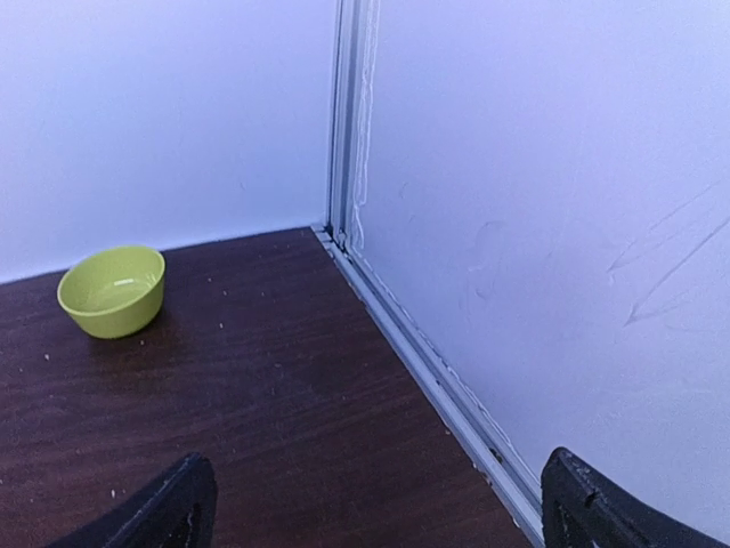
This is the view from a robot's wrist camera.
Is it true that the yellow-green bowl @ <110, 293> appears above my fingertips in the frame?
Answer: Yes.
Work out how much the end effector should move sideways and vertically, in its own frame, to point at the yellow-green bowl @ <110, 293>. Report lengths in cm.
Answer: Go 27.2 cm to the left and 7.0 cm down.
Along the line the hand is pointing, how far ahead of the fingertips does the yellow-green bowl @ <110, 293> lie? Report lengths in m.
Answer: Roughly 0.237 m.
